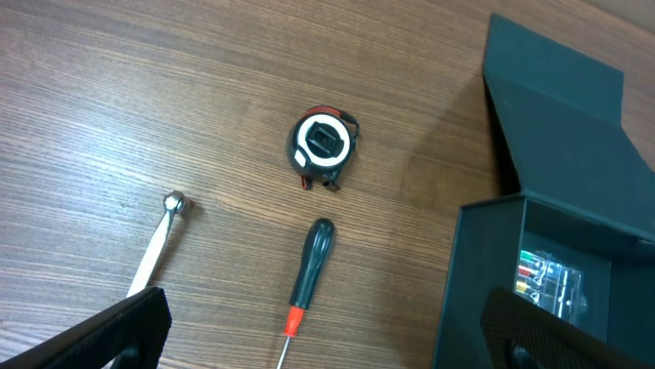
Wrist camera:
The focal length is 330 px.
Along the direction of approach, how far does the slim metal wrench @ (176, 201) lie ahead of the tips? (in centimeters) roughly 14.3 cm
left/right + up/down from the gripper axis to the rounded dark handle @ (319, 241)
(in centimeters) left: 0.6 cm, down: 9.2 cm
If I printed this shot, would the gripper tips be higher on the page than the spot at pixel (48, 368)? yes
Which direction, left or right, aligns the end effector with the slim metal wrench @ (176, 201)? left
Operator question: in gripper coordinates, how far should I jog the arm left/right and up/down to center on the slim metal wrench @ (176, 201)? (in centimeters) left: 11.1 cm, down: 4.6 cm
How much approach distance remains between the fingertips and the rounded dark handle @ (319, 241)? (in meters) roughly 0.158 m
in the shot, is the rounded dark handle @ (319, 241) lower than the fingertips no
